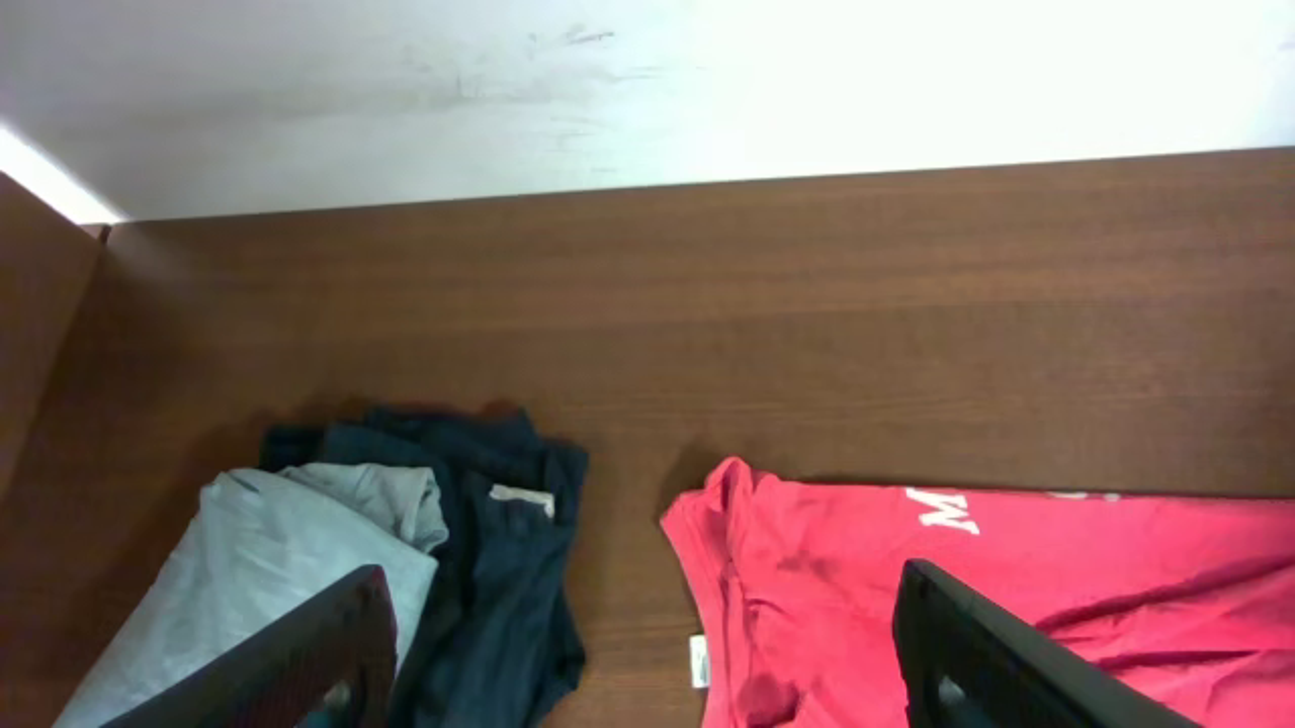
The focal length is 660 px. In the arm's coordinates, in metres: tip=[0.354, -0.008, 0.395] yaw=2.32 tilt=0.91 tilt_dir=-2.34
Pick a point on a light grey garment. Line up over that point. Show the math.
Light grey garment: at (264, 577)
Spot straight below the gripper: (686, 668)
Gap right in the picture ~ -0.258 m
Gap up in the picture ~ 0.046 m
Picture right, in the arm's axes = (cos(yaw), sin(yaw)) = (cos(2.32), sin(2.32)) = (-0.681, 0.732)
Picture up, in the arm's axes = (-sin(yaw), cos(yaw)) = (-0.732, -0.681)
Move = gap right * picture right + gap up * picture up = -0.258 * (-0.681, 0.732) + 0.046 * (-0.732, -0.681) = (0.142, -0.220) m
Goal = tip + move = (0.354, -0.008) + (0.142, -0.220) = (0.496, -0.228) m
Distance to move = sqrt(0.142**2 + (-0.220)**2) = 0.262 m
Already lined up (within 0.02 m)? 0.262 >= 0.02, so no
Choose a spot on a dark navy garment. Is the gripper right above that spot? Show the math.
Dark navy garment: at (504, 567)
Spot straight below the gripper: (686, 668)
Gap right in the picture ~ -0.120 m
Gap up in the picture ~ 0.059 m
Picture right, in the arm's axes = (cos(yaw), sin(yaw)) = (cos(2.32), sin(2.32)) = (-0.681, 0.732)
Picture up, in the arm's axes = (-sin(yaw), cos(yaw)) = (-0.732, -0.681)
Move = gap right * picture right + gap up * picture up = -0.120 * (-0.681, 0.732) + 0.059 * (-0.732, -0.681) = (0.039, -0.128) m
Goal = tip + move = (0.354, -0.008) + (0.039, -0.128) = (0.393, -0.136) m
Distance to move = sqrt(0.039**2 + (-0.128)**2) = 0.134 m
Lined up (within 0.02 m)? 0.134 >= 0.02, so no
